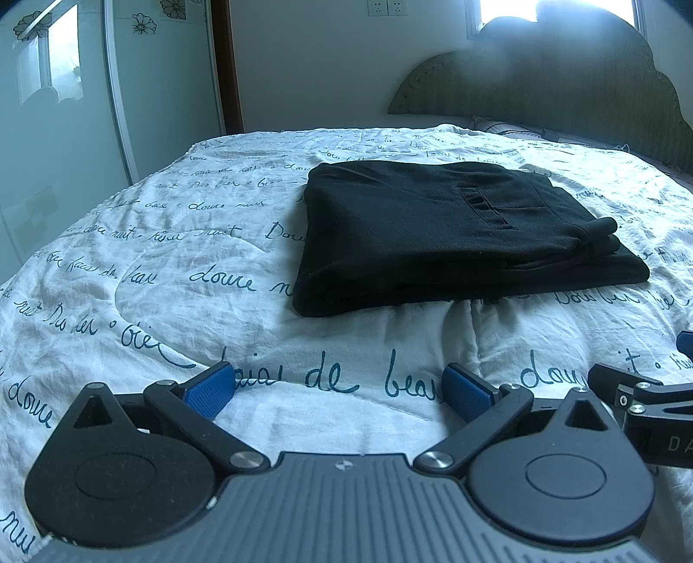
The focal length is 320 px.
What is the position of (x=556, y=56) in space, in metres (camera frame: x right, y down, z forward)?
(1.016, -1.119, 0.954)

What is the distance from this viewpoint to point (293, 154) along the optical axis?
47.5 cm

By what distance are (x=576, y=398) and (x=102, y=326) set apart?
24.2 cm

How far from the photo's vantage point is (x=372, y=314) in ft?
0.58

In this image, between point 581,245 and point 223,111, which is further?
point 223,111

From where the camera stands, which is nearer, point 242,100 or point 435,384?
point 435,384

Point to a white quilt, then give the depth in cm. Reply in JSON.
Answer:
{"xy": [173, 269], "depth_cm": 22.2}

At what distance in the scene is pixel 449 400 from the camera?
12.9cm

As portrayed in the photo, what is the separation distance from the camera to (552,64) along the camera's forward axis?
986 mm

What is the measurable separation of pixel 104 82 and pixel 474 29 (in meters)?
1.49

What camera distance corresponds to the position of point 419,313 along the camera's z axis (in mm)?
175

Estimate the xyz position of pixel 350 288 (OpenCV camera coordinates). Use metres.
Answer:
(0.004, -0.002, 0.174)

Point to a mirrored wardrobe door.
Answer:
(56, 108)

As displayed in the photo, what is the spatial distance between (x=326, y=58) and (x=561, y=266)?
4.932ft

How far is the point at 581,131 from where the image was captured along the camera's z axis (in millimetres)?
1124

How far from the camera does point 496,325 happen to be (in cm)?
16.4

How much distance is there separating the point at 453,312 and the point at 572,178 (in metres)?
0.43

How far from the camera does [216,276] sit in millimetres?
209

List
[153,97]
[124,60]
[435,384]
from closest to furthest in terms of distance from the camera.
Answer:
[435,384] → [124,60] → [153,97]
